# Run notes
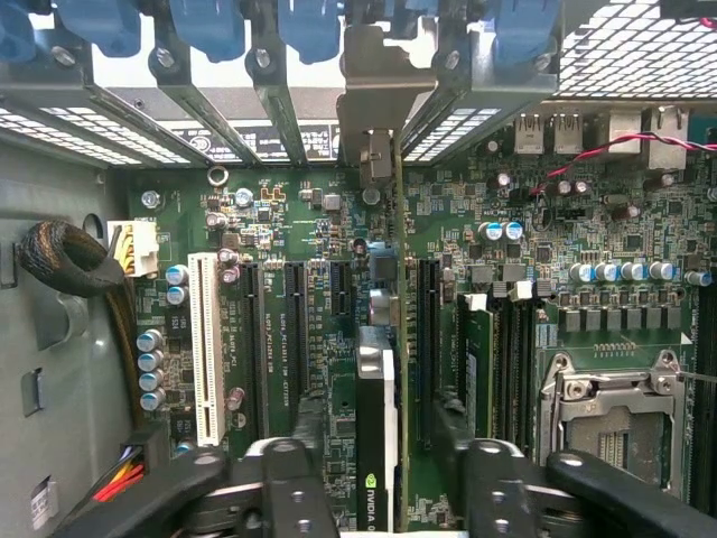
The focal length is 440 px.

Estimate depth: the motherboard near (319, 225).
about 20.5 cm
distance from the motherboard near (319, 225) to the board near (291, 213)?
about 1.4 cm
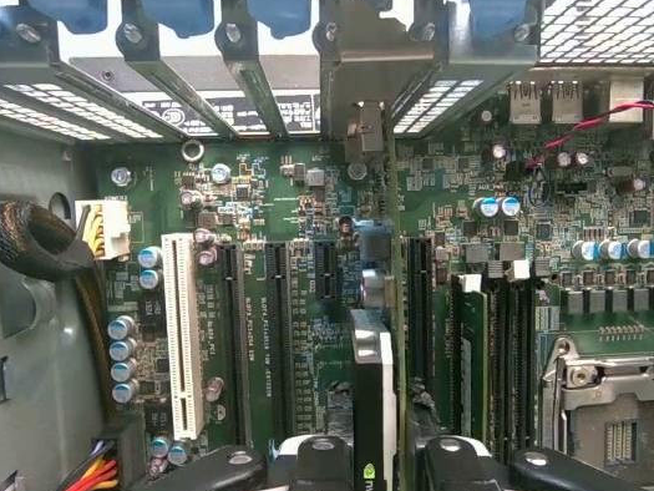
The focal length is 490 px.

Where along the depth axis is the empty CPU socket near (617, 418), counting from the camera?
about 21.9 cm
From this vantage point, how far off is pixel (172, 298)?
about 20.5 cm
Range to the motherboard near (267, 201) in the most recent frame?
about 21.4 cm
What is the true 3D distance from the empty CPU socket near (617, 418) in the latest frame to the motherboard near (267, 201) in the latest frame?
about 19.0 cm
